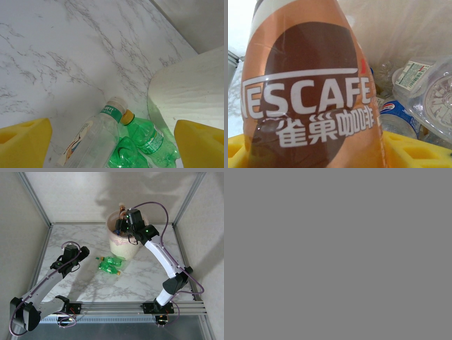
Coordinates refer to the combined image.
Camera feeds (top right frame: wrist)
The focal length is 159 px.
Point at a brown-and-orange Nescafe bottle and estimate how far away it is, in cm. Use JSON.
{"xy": [311, 99], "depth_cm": 5.4}
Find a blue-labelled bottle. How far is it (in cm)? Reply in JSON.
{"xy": [397, 110], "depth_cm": 19.7}
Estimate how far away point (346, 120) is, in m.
0.057
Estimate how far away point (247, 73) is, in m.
0.061
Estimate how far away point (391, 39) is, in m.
0.259
